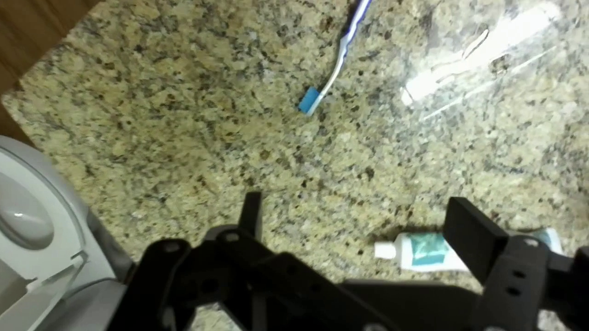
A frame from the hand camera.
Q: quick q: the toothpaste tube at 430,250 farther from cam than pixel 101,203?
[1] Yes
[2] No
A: 2
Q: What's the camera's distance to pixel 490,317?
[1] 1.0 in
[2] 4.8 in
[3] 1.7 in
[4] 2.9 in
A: 4
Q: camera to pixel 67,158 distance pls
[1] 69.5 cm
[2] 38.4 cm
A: 2
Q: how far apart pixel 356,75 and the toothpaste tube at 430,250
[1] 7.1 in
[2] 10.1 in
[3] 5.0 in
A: 1
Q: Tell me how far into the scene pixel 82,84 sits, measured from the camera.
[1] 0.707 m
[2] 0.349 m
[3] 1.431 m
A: 2
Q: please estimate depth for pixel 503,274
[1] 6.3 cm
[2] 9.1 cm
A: 2
